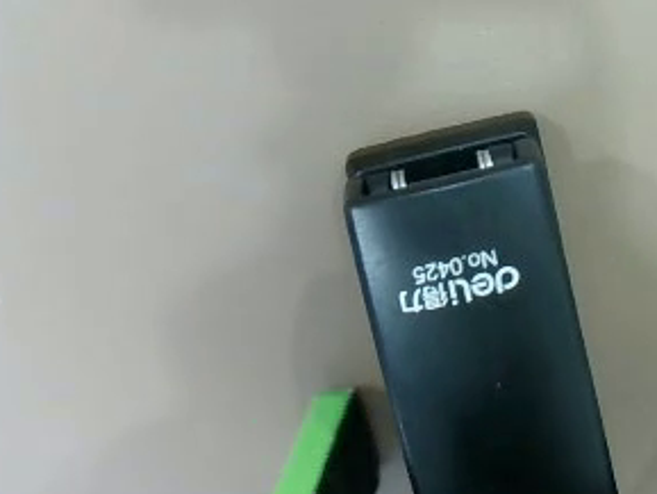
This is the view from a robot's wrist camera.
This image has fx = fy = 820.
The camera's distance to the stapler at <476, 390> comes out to 4.3 inches.
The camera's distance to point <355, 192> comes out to 4.5 inches.
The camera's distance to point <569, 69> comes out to 5.2 inches.
